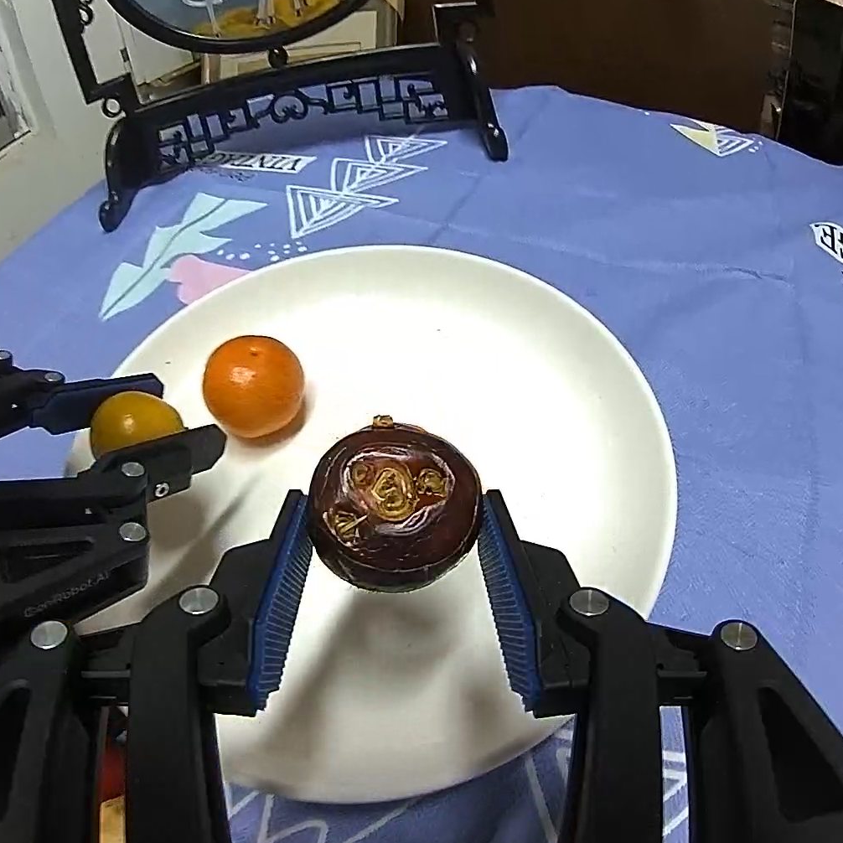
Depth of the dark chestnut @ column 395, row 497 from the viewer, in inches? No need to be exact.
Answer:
About 4 in
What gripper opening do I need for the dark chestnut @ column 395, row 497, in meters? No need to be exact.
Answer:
About 0.04 m
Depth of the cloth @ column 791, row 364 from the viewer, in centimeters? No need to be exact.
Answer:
About 22 cm
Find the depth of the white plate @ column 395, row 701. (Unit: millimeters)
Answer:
About 151 mm
